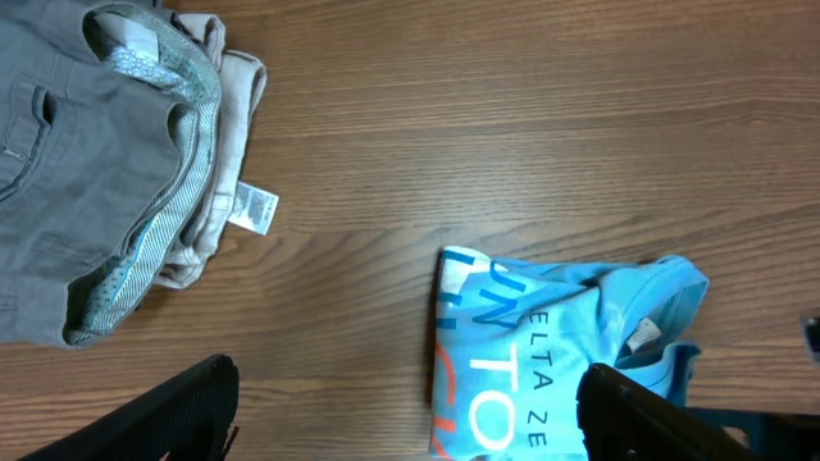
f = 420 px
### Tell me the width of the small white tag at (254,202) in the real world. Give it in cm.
3.4 cm.

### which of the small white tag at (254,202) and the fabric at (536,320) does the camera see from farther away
The small white tag.

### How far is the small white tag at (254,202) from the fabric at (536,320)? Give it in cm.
25.3 cm.

